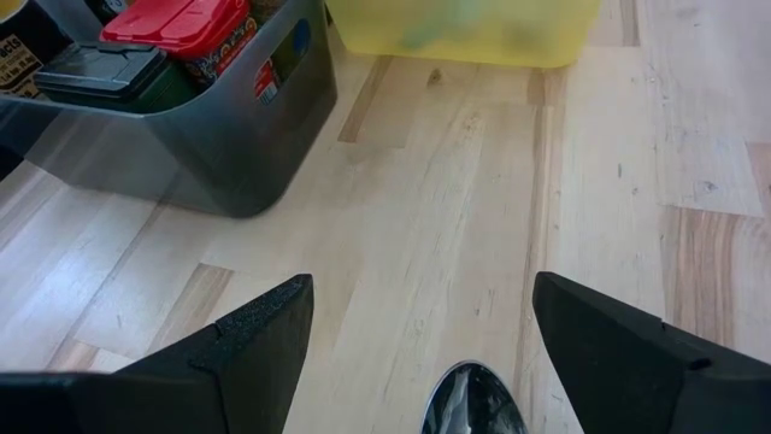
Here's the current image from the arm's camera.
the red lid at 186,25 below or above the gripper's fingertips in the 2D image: Above.
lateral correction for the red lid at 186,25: Left.
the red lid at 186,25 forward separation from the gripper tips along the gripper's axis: 9.7 cm.
